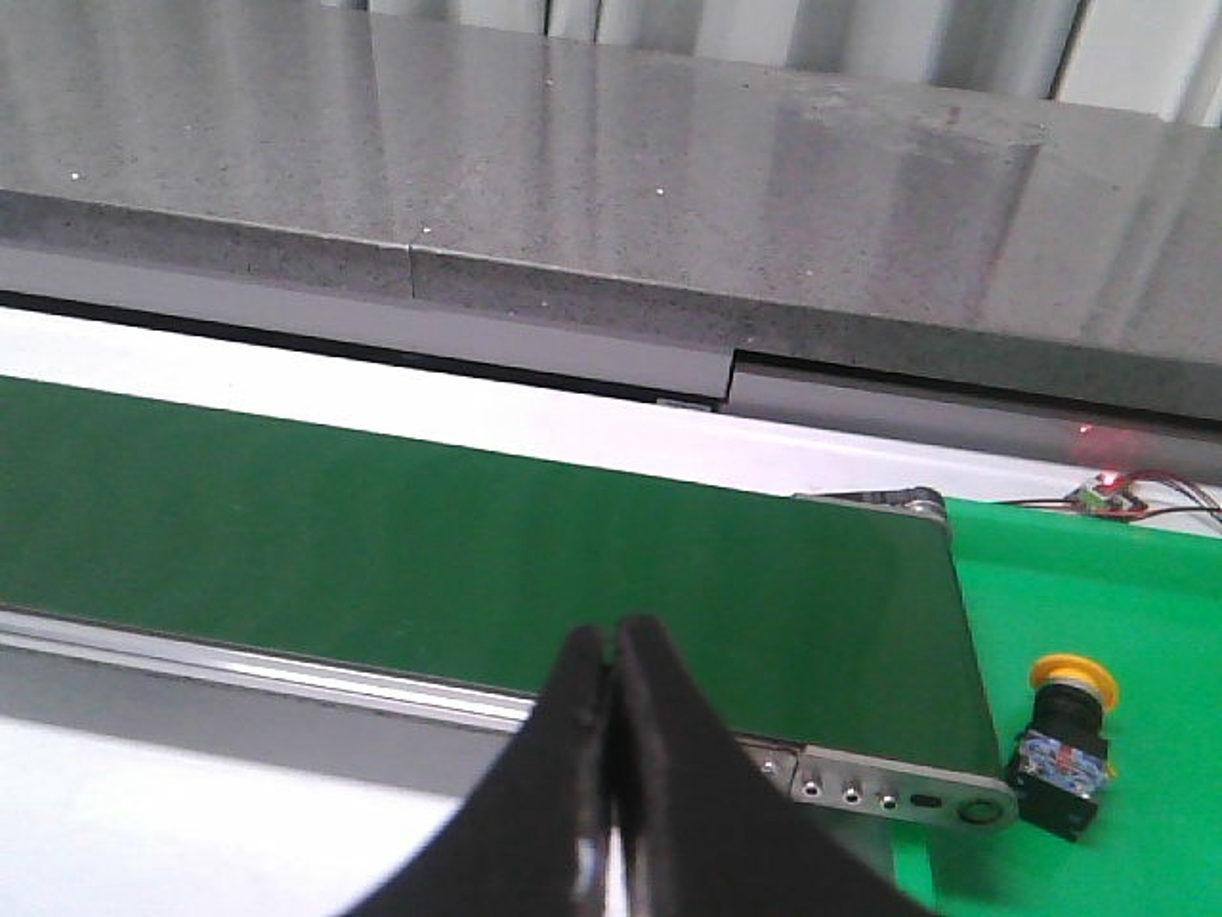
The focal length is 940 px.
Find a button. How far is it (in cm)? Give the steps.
Position in the image: (1060, 736)
Opposite edges: (1043, 830), (1086, 660)
Apparent size = sqrt((1086 - 1043)^2 + (830 - 660)^2) = 175 px
Physical size ≈ 8.1 cm
Depth = focal length * physical size / apparent size = 940 * 8.1 / 175 = 43.5 cm
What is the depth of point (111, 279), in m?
0.662
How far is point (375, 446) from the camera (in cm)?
47.8
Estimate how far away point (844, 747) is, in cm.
35.4
